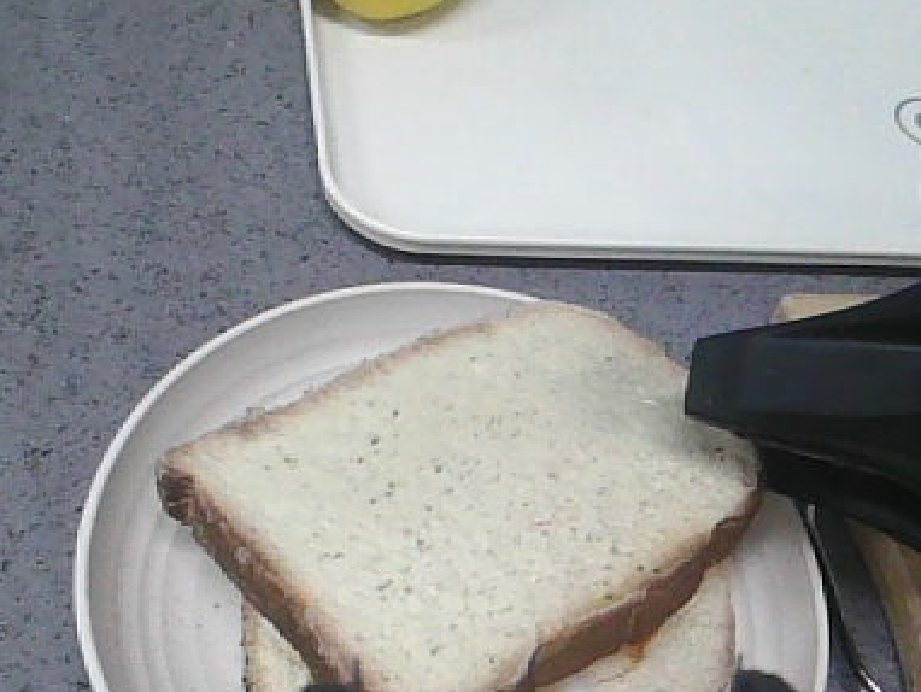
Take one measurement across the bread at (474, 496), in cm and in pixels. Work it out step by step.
Actual size ≈ 10.5 cm
Opposite edges: (364, 367), (607, 652)
Apparent size = √((607 − 364)² + (652 − 367)²) = 375 px
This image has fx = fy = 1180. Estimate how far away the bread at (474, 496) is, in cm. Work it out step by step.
Distance = focal length × actual size ÷ apparent size = 1180 × 10.5 ÷ 375 = 33.0 cm
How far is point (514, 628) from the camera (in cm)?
28.8
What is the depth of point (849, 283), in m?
0.455
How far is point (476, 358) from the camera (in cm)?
34.6
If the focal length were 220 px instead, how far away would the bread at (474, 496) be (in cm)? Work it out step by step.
Distance = focal length × actual size ÷ apparent size = 220 × 10.5 ÷ 375 = 6.2 cm
